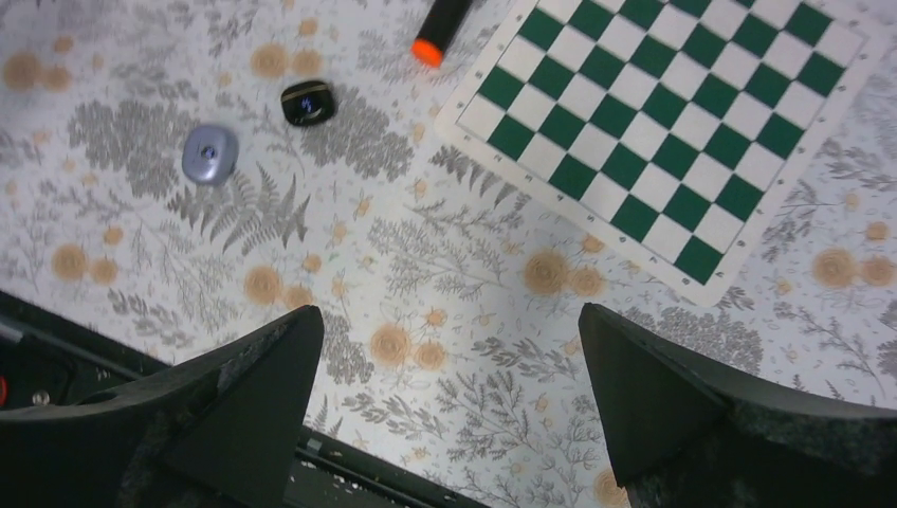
The true width of the small black oval case at pixel 307,100 is 2.1 in.
